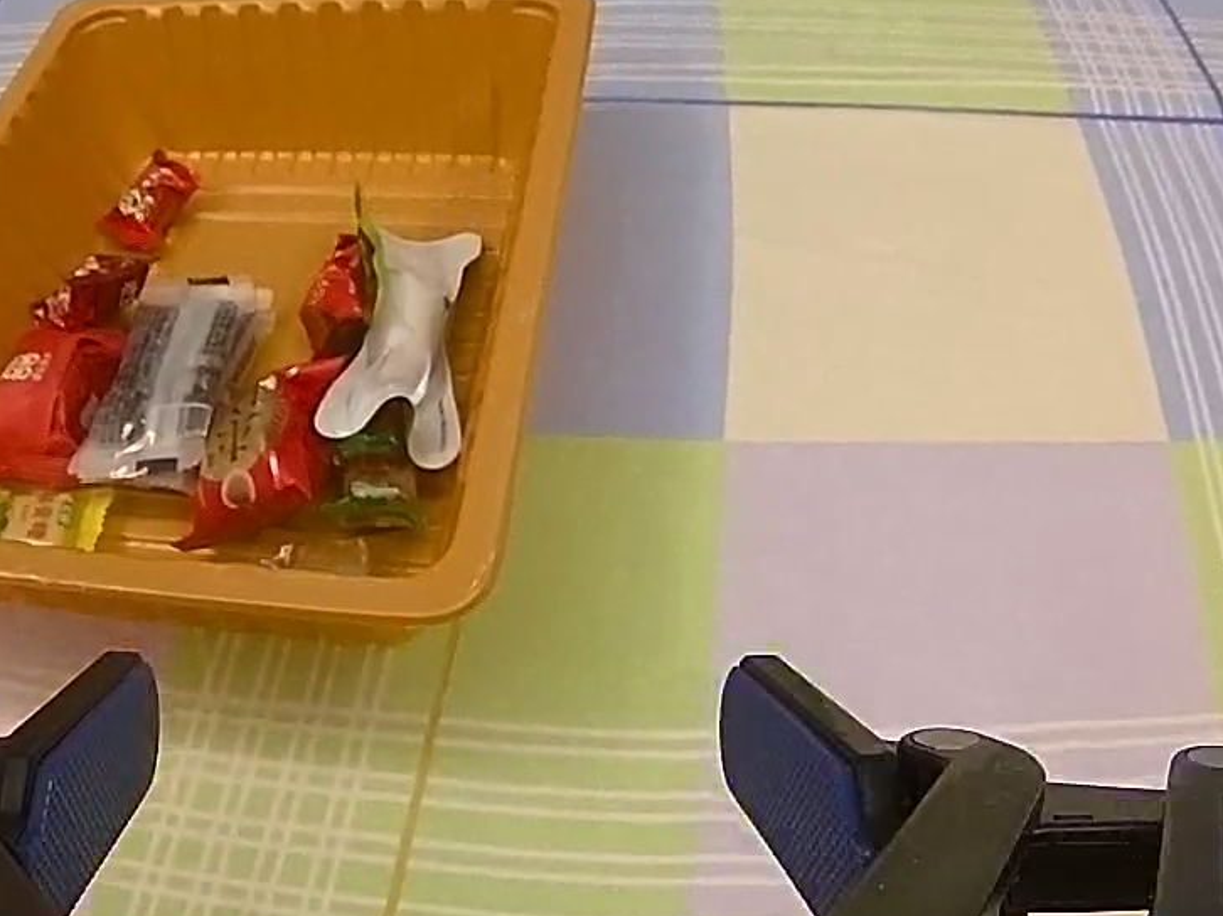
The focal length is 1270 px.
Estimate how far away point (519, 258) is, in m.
0.353
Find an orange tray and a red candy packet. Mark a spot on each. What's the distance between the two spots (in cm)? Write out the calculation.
Orange tray: at (438, 105), depth ≈ 47.8 cm
Red candy packet: at (54, 378), depth ≈ 39.5 cm
Offset across the image ≈ 16.2 cm
Depth offset = 47.8 - 39.5 = 8.3 cm
Total distance = √(offset across the image² + depth offset²) = √(16.2² + 8.3²) = 18.2 cm
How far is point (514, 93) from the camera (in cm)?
46.6
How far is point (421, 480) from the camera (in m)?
0.373
